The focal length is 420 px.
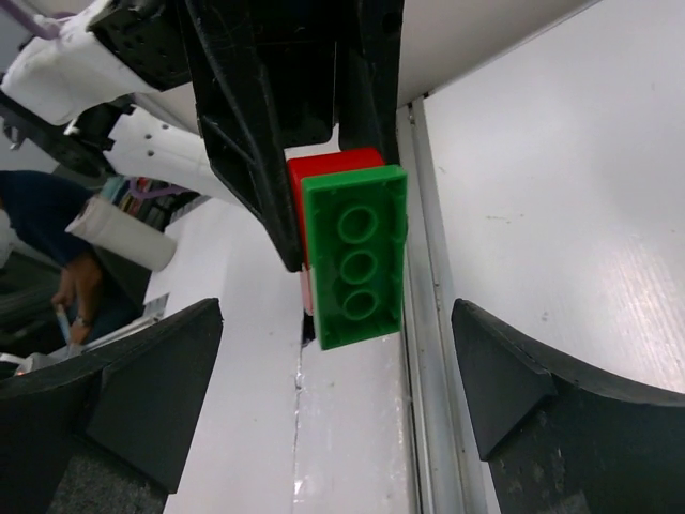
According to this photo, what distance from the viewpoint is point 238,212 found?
0.825 metres

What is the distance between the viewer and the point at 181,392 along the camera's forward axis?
11.3cm

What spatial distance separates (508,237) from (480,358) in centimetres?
35.6

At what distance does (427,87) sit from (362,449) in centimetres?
55.5

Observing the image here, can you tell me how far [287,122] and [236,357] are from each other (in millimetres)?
498

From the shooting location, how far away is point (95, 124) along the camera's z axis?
1.424 feet

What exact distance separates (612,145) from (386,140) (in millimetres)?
373

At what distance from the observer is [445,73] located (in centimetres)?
67.1

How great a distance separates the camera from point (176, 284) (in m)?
0.837

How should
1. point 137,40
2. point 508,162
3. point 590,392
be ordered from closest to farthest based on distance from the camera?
point 590,392 < point 137,40 < point 508,162

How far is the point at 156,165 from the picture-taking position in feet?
1.467

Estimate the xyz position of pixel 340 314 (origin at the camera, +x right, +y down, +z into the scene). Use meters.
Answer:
(-0.004, 0.021, 0.149)

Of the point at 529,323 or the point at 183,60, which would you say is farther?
the point at 529,323

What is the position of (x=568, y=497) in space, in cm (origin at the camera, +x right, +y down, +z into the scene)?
(3.8, 4.3, 7.3)

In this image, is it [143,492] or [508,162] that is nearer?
[143,492]

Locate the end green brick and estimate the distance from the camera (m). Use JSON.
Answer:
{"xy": [356, 257], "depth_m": 0.141}

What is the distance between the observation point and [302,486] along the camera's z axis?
450mm

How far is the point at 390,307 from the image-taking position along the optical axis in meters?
0.153
